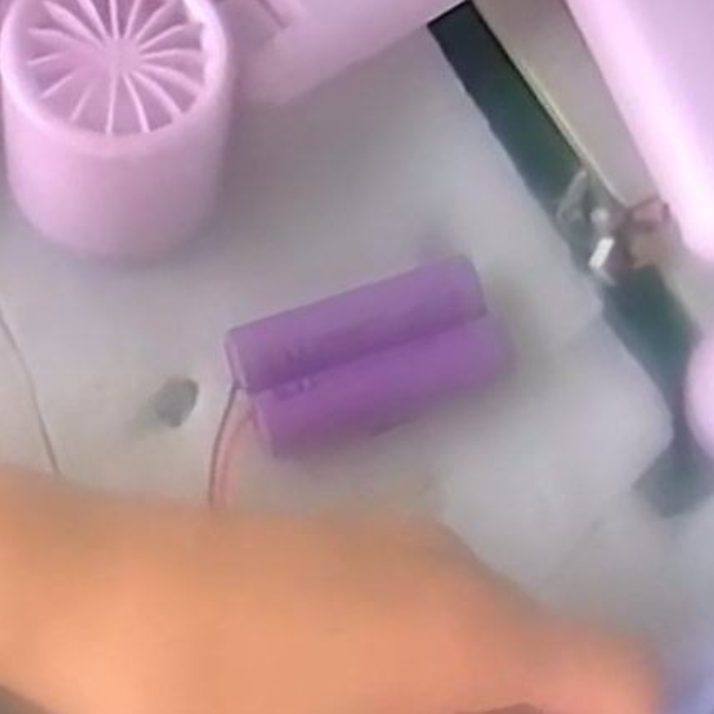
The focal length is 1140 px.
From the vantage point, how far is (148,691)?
7.80 inches

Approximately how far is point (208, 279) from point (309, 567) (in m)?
0.121

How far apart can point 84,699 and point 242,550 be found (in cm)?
4.1

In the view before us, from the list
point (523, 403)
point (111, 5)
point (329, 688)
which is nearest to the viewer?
point (329, 688)

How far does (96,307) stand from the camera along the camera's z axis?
0.305 metres

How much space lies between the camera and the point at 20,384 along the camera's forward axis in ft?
0.965

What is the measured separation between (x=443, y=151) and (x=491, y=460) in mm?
90

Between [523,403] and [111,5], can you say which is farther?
[523,403]

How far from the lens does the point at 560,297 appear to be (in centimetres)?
32.8

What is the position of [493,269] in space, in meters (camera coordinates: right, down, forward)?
(0.036, -0.022, 0.326)

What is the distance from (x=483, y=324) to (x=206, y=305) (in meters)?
0.073

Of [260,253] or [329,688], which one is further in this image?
[260,253]

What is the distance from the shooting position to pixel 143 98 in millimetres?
273

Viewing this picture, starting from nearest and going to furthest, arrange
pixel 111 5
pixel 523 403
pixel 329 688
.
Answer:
pixel 329 688 < pixel 111 5 < pixel 523 403

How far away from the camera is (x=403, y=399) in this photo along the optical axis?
29.8 cm

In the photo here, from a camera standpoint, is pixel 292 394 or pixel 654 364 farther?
pixel 654 364

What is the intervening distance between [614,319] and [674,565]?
0.070 m

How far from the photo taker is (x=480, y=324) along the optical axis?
0.305 meters

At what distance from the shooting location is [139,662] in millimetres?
199

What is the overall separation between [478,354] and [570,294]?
0.040 meters

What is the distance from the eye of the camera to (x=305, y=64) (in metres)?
0.308

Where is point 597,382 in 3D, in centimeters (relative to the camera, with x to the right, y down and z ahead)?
(6.3, 0.8, 32.1)

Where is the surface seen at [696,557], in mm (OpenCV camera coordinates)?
(86, 52, 302)
